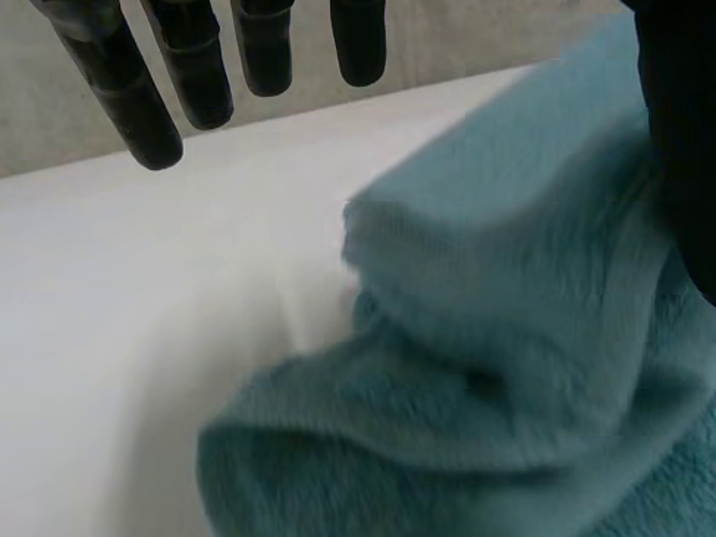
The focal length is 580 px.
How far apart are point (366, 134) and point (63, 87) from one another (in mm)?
332

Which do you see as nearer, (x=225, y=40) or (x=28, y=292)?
(x=28, y=292)

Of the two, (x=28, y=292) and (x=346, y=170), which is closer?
(x=28, y=292)

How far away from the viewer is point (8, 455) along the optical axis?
216mm

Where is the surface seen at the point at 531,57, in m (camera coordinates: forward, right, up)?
(0.711, 0.216, 0.262)

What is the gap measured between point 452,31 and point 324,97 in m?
0.170

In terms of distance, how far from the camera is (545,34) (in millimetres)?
703

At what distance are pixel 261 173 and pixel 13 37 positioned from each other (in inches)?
12.71

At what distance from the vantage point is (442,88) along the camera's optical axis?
0.668 metres

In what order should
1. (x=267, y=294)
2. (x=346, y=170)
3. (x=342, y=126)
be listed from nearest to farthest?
(x=267, y=294) → (x=346, y=170) → (x=342, y=126)

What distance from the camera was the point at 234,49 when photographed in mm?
633

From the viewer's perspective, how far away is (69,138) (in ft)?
2.096

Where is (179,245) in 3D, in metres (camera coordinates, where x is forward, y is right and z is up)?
(0.378, -0.116, 0.015)

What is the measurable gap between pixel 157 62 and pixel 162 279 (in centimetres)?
37.7

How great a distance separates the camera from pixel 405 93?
2.237ft

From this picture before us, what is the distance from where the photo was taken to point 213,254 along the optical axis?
35.6 cm

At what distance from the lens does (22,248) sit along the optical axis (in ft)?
1.359

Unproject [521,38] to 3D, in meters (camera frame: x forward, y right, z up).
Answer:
(0.699, 0.200, 0.281)

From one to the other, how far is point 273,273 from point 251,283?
0.046ft

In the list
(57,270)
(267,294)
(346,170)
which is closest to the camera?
(267,294)

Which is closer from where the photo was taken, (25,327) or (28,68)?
(25,327)

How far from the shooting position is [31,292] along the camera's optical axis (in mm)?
344

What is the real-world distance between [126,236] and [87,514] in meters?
0.250
